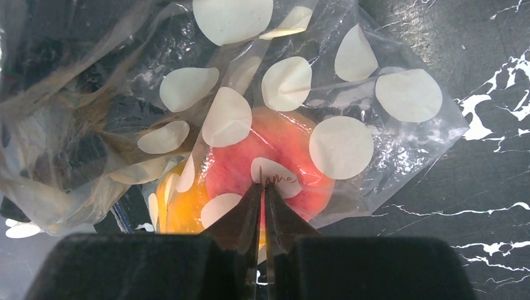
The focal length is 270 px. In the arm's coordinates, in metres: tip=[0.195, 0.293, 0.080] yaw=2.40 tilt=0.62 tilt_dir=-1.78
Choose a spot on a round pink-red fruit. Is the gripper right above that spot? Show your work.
Round pink-red fruit: pixel (281, 156)
Spot straight below the gripper: (290, 150)
Offset right in the image ≈ 0.012 m (measured parallel to the ground, though from here the point appears left of the landing spot)
Offset up in the image ≈ 0.021 m (measured parallel to the ground, though from here the point appears below the landing spot)
Image right, in the arm's axes = (cos(yaw), sin(yaw)) = (cos(2.40), sin(2.40)) = (-0.737, 0.675)
Image up, in the arm's axes = (-sin(yaw), cos(yaw)) = (-0.675, -0.737)
Move = offset right × image right + offset up × image up = 0.012 × (-0.737, 0.675) + 0.021 × (-0.675, -0.737) = (-0.023, -0.007) m
Target = tip + move = (0.195, 0.293) + (-0.023, -0.007) = (0.172, 0.286) m
Distance to move = √((-0.023)² + (-0.007)²) = 0.024 m
Lined up (within 0.02 m)? 0.024 ≥ 0.02, so no
